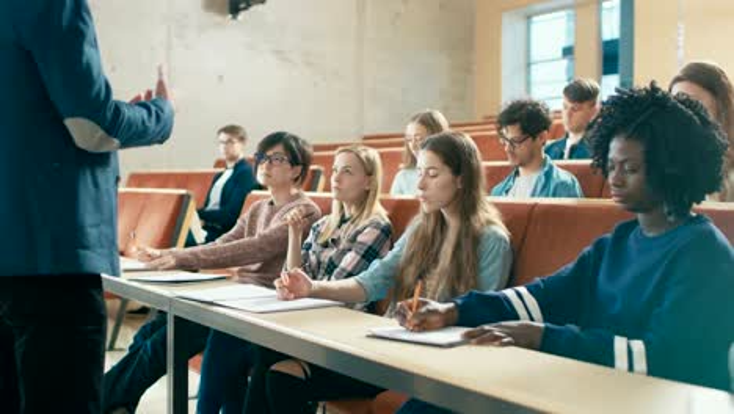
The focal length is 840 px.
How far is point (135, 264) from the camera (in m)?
2.578
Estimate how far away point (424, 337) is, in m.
1.507
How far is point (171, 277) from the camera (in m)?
2.297
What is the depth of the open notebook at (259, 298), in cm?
190.7
